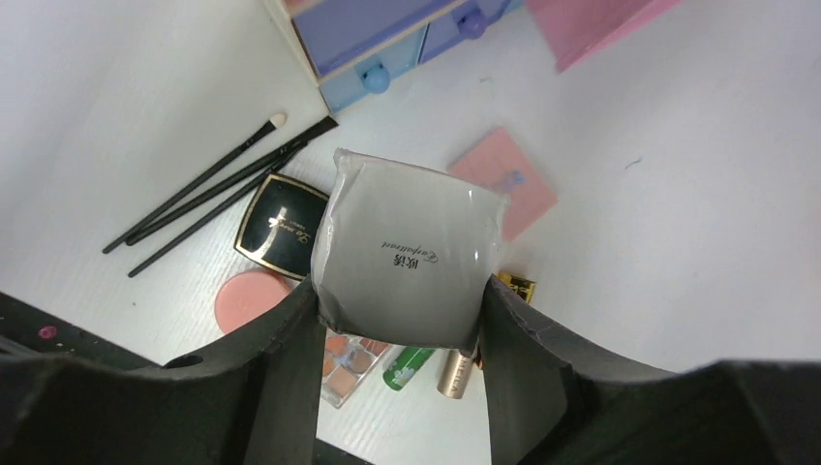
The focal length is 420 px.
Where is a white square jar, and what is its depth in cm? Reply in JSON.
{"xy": [411, 252], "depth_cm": 12.4}
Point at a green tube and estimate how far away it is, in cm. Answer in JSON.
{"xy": [411, 363], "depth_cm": 30.9}
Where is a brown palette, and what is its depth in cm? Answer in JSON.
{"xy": [349, 363], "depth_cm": 31.6}
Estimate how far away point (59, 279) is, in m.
0.304
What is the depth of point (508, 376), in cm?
10.3
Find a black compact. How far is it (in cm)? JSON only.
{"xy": [281, 226], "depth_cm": 29.6}
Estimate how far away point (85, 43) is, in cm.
29.9
